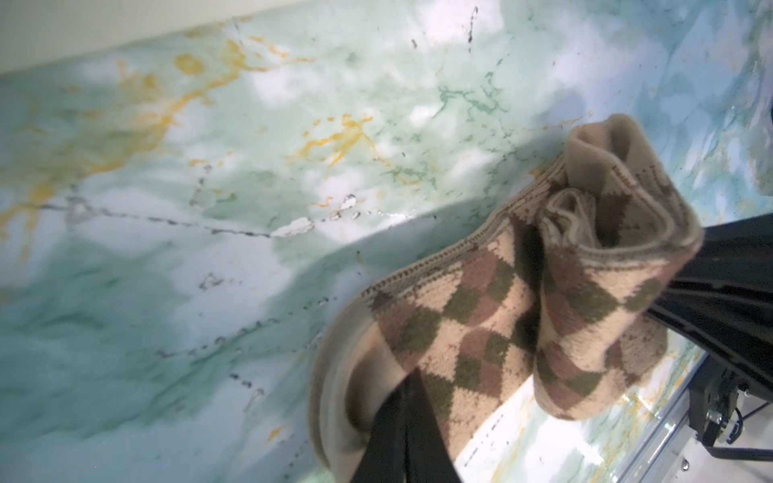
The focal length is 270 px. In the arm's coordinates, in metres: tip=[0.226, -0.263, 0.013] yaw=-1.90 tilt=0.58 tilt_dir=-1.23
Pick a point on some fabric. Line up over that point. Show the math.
Fabric: at (530, 299)
Going straight down, the gripper lands at: (393, 370)
Error right in the picture ≈ 0.051 m
Error up in the picture ≈ 0.022 m
Picture right, in the arm's axes = (cos(yaw), sin(yaw)) = (cos(-1.90), sin(-1.90)) = (-0.323, -0.946)
Picture up, in the arm's axes = (-sin(yaw), cos(yaw)) = (0.946, -0.323)
Move = error right × picture right + error up × picture up = 0.051 × (-0.323, -0.946) + 0.022 × (0.946, -0.323) = (0.004, -0.055) m
Target = tip + move = (0.226, -0.263) + (0.004, -0.055) = (0.230, -0.318) m
Length of the move = √(0.004² + (-0.055)²) = 0.055 m
Lined up before moving (within 0.02 m)? 0.055 ≥ 0.02, so no
